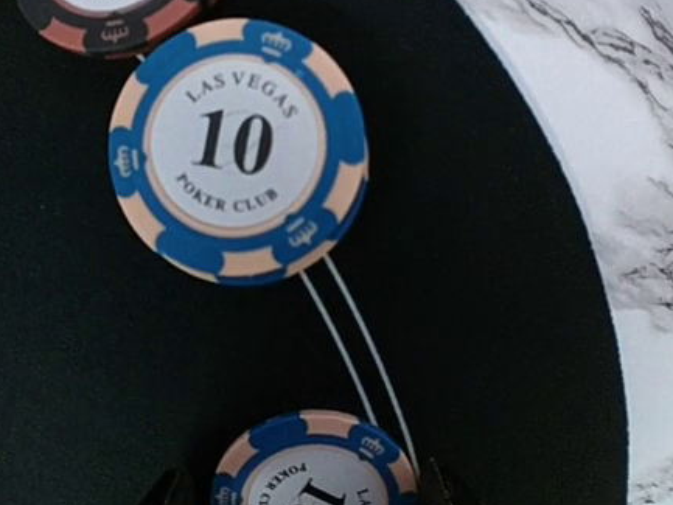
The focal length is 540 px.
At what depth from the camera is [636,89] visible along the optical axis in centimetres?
9.8

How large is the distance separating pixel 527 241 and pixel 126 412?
0.268 feet

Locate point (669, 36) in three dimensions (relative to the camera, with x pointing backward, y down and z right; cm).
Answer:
(-9.8, -4.7, 7.5)

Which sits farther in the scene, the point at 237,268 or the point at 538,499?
the point at 538,499

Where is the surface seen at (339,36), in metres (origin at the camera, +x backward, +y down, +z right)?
(-0.091, -0.039, 0.001)

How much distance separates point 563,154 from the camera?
98mm

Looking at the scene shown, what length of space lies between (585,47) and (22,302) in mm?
123

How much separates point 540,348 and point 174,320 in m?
0.07

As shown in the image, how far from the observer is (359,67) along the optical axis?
0.300ft

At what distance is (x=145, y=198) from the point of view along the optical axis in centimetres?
7.7

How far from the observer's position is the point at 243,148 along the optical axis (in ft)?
0.26

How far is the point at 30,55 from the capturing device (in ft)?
0.28

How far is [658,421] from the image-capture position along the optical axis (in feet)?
0.34

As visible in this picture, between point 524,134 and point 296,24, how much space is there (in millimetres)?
47

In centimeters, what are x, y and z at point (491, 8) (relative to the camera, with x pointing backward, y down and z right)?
(-9.5, -4.7, 3.1)

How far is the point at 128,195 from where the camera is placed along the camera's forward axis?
0.253ft

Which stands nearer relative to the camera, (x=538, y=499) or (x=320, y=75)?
(x=320, y=75)

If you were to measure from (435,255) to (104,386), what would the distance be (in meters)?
0.07

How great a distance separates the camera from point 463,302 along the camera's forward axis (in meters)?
0.10

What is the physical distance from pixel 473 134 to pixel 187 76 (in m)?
0.05
